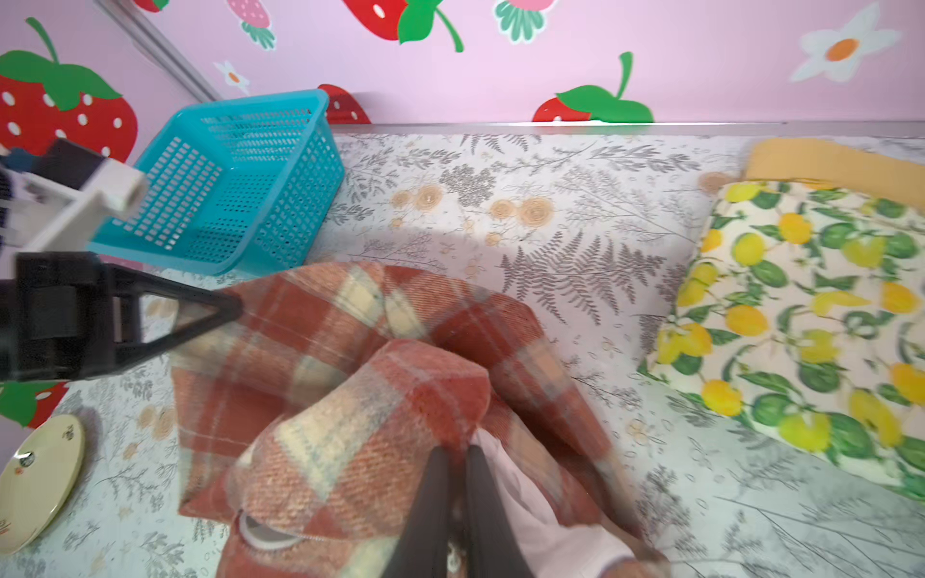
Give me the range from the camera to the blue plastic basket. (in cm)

58.0 centimetres.

